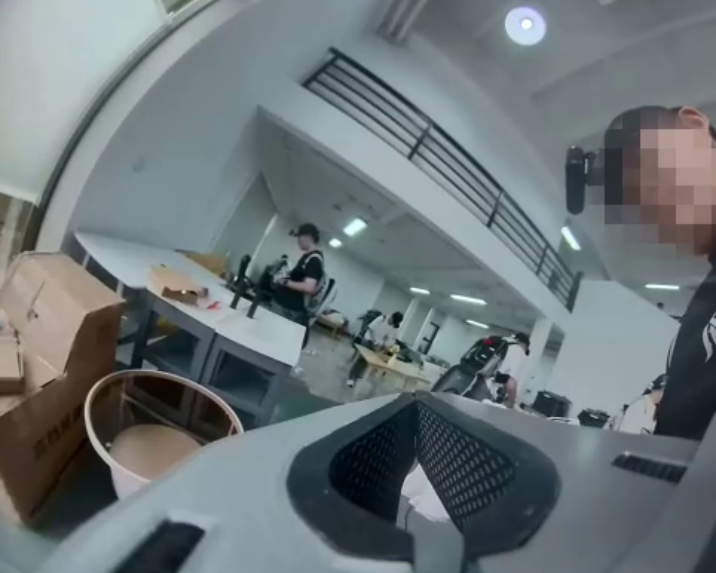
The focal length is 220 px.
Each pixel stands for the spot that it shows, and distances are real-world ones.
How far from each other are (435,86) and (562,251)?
396.3 cm

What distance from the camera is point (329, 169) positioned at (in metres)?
3.200

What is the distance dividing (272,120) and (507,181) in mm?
3442

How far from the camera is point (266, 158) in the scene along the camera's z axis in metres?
3.034

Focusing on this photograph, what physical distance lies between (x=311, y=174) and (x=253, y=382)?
3.423m

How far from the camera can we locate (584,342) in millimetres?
2822

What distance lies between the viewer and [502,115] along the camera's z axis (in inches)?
105.94

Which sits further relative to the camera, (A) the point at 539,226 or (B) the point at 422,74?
(A) the point at 539,226

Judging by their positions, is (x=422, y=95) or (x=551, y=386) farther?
(x=551, y=386)

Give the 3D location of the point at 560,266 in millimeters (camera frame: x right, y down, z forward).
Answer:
(4041, -405, 3367)

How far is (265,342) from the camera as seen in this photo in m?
1.111

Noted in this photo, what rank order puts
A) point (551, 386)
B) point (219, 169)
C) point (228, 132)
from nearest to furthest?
point (228, 132), point (219, 169), point (551, 386)

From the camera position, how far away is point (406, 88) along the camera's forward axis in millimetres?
2414

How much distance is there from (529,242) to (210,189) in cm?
463.1

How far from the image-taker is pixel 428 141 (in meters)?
2.565

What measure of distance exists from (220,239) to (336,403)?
2877 millimetres

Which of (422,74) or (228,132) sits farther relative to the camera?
(422,74)

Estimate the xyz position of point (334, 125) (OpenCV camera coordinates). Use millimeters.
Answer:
(-308, -1703, 2112)

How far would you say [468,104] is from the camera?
8.520 ft

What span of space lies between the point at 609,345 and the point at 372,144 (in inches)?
194.96

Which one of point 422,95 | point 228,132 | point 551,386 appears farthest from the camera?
point 551,386

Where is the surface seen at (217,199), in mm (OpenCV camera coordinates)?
(-1711, -1011, 2477)

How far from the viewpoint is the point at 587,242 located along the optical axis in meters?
3.343
